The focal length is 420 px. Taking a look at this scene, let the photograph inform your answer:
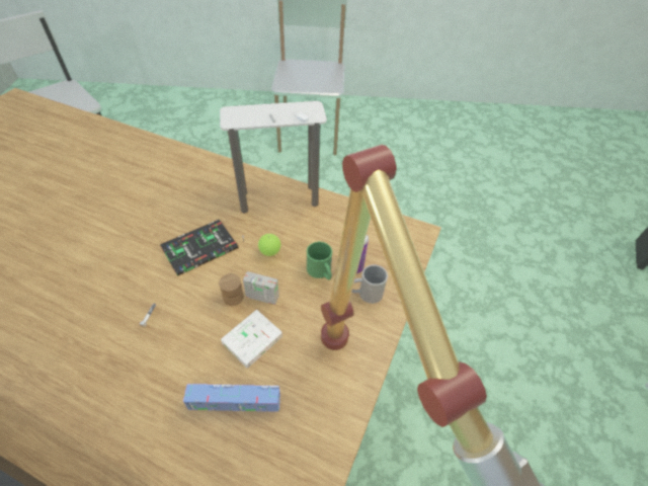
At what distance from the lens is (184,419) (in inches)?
36.85

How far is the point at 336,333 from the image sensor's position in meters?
1.017

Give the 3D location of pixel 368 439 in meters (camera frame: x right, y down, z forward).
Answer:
(0.177, 0.791, 1.697)

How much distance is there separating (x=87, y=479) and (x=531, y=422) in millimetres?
1640

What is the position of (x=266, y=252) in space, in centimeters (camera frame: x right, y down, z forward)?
(-16.4, 2.8, 121.1)

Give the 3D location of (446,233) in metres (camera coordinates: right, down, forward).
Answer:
(0.708, -0.056, 2.448)

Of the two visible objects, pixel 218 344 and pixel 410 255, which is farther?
pixel 218 344

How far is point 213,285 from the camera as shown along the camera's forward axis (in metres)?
1.174

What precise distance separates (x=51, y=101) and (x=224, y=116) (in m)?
1.075

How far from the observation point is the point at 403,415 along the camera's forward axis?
176.3cm

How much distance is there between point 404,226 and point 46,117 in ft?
5.609

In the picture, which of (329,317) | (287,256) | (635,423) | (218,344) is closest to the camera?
(329,317)

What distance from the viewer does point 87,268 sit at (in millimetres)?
1198

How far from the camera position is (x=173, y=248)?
1240 millimetres

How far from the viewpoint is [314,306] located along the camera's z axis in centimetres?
113.8

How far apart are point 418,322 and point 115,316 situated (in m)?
0.885

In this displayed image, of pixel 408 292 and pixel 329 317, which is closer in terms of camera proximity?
pixel 408 292

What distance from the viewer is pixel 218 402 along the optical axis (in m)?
0.913

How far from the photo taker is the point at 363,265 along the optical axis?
1.202m

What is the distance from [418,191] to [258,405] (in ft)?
6.631

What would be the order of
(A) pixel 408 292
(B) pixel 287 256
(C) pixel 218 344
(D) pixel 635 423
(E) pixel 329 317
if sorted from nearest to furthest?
(A) pixel 408 292, (E) pixel 329 317, (C) pixel 218 344, (B) pixel 287 256, (D) pixel 635 423

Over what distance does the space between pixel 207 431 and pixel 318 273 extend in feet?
1.577
